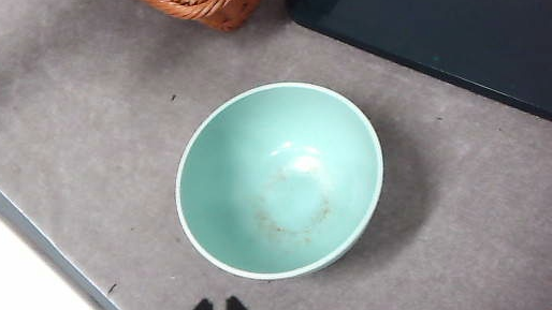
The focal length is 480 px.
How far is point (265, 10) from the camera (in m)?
0.39
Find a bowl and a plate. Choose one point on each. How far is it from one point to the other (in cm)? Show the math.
Bowl: pixel (278, 179), depth ≈ 32.5 cm
Plate: pixel (445, 6), depth ≈ 32.6 cm
Difference across the image ≈ 16.1 cm
Depth difference = 32.6 − 32.5 = 0.1 cm
Total distance = √(difference across the image² + depth difference²) = √(16.1² + 0.1²) = 16.1 cm
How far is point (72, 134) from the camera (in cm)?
42.1
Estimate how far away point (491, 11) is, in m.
0.31
